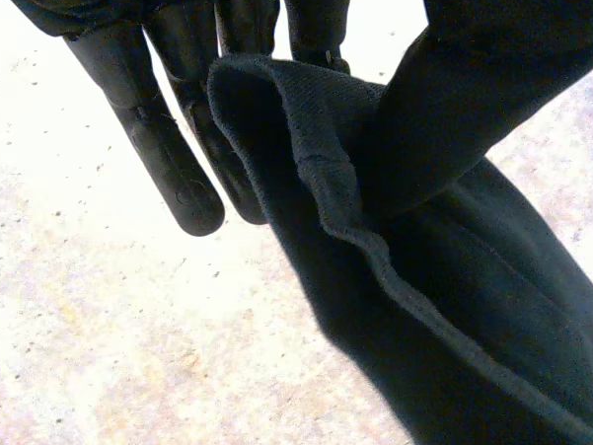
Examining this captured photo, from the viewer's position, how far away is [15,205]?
0.663 metres

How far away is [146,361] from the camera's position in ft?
1.978

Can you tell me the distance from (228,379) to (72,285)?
0.296m

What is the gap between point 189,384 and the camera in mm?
597

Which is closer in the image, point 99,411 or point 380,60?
point 99,411

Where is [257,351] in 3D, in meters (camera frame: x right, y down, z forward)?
(-0.063, 0.207, 0.617)

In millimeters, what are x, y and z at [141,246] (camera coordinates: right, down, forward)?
(-261, 40, 654)

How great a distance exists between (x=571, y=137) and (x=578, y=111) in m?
0.067

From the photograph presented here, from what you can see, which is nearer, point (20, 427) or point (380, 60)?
point (20, 427)

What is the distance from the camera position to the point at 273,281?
65.1 centimetres

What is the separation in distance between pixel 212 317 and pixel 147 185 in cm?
25.8

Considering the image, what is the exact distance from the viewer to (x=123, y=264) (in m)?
0.643

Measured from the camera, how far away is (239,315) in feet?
2.072

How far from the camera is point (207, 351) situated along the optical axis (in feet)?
2.010

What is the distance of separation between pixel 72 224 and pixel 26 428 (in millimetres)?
315

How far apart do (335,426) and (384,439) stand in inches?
3.09

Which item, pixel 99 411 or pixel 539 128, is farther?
pixel 539 128

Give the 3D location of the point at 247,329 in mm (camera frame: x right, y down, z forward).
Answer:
(-80, 173, 626)

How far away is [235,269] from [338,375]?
0.241m

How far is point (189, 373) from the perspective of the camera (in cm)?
60.2

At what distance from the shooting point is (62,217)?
660mm
